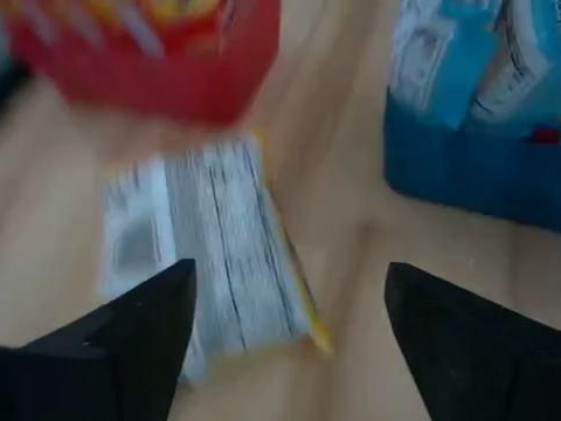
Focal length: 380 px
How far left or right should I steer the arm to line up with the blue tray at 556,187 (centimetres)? 12.8 cm right, approximately.
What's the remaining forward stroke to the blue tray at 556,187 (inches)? Looks like 2.9 in.
